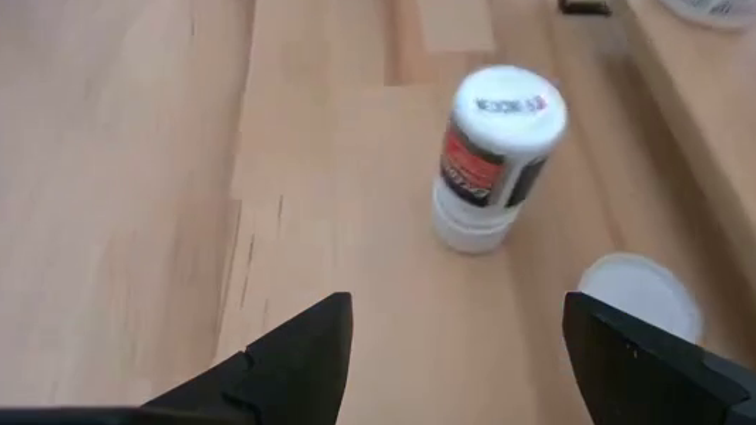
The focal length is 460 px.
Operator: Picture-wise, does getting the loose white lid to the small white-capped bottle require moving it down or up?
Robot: up
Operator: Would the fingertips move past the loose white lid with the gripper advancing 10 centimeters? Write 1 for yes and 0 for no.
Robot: 1
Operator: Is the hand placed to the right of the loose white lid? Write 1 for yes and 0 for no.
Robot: 0
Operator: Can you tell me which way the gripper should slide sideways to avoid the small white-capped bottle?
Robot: left
